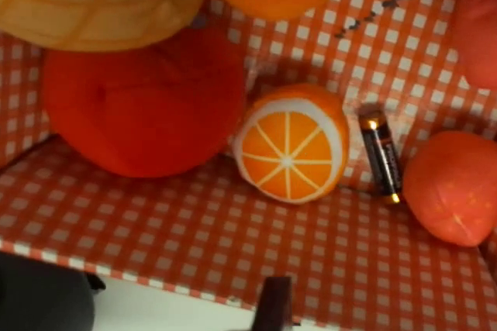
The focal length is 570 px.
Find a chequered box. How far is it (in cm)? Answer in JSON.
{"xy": [376, 275], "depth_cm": 26.6}
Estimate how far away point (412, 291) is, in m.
0.27
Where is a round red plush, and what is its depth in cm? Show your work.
Position in the image: (143, 104)
Edge pixels: (50, 122), (244, 91)
Apparent size = √((244 - 50)² + (122 - 91)²) = 196 px
Actual size ≈ 7.9 cm
Distance from the camera = focal length × actual size / apparent size = 570 × 7.9 / 196 = 23.0 cm
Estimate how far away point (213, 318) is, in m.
0.36
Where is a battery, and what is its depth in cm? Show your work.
Position in the image: (380, 154)
Edge pixels: (368, 105), (396, 203)
Apparent size = √((396 - 368)² + (203 - 105)²) = 102 px
Actual size ≈ 5.4 cm
Distance from the camera = focal length × actual size / apparent size = 570 × 5.4 / 102 = 30.2 cm
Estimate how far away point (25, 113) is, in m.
0.25
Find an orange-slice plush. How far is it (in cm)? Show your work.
Position in the image: (291, 144)
Edge pixels: (267, 196), (322, 89)
Apparent size = √((322 - 267)² + (196 - 89)²) = 120 px
Actual size ≈ 5.7 cm
Distance from the camera = focal length × actual size / apparent size = 570 × 5.7 / 120 = 27.1 cm
